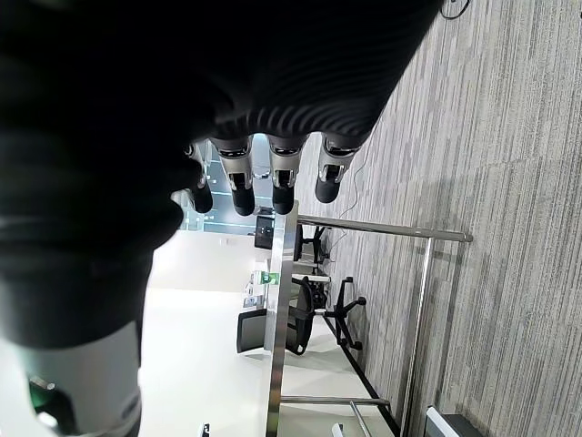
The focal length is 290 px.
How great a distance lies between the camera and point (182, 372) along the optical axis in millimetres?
1756

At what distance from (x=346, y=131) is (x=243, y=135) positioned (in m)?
0.033

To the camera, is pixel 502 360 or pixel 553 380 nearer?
pixel 553 380

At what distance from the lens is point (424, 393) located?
1257 millimetres

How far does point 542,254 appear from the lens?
793mm

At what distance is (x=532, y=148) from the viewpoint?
2.785 ft

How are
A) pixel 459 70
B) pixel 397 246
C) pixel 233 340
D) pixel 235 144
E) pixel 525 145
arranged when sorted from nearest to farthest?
pixel 235 144
pixel 525 145
pixel 459 70
pixel 397 246
pixel 233 340

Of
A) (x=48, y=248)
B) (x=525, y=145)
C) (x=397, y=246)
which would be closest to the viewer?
(x=48, y=248)

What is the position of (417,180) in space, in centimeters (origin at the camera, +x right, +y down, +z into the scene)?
(70.2, -26.2, 144.5)

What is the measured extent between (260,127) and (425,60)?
1787 mm

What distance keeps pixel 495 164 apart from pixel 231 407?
158.2 cm

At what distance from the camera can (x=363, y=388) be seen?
1732mm

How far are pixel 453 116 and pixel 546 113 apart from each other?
43.4cm

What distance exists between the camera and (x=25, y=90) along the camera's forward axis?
4.3 centimetres

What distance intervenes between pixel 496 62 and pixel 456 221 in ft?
1.886

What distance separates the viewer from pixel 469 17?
1157 mm

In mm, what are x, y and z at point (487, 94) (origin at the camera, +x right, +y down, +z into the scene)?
(757, -500, 1037)

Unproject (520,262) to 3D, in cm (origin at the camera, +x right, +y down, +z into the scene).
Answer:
(72.3, 8.7, 85.9)

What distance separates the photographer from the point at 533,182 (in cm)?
84.0

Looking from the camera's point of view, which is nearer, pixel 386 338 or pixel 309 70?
pixel 309 70

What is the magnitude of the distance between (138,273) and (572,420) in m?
1.049

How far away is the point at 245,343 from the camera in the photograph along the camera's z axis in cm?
197.3

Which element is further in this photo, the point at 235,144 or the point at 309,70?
the point at 235,144
